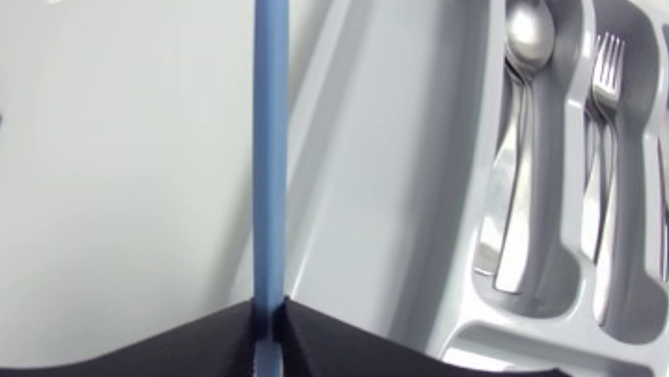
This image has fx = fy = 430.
1. What depth does the camera see the spot at (474, 161) at (inches)? No need to be exact. Just the number.
7
2. What depth does the camera see the spot at (110, 125) at (inches)? No need to be exact. Just the number.
9
3. What depth does the camera see the spot at (522, 38) at (inches)? No need to be exact. Just the number.
10
4. What depth does the camera see the spot at (360, 288) at (inches)? No need to be exact. Just the number.
8
5. What depth does the camera see the spot at (172, 23) at (inches)? No need to be exact. Just the number.
11
6. What depth does the camera see the spot at (431, 84) at (inches)? No need to be exact. Just the number.
10
